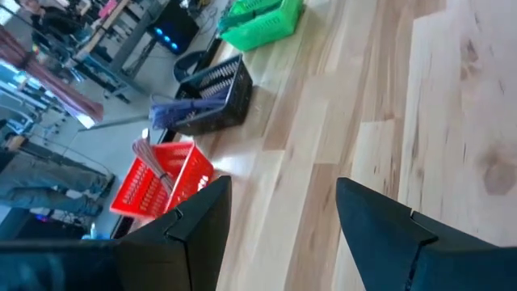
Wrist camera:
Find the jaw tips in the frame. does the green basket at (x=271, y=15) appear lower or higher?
Higher.
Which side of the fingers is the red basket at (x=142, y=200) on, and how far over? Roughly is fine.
Left 8in.
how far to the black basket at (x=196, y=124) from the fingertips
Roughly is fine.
Around 13in.
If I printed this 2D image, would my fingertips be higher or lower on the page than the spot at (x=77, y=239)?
Higher.
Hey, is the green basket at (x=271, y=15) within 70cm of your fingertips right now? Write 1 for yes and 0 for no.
1
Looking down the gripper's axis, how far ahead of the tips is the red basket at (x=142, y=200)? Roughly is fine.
Around 11in.
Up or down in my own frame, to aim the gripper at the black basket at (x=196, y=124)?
Down.
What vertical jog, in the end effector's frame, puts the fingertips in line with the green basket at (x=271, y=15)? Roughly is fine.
Up 4in.
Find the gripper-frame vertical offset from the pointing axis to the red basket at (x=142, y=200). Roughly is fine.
Down 7in.
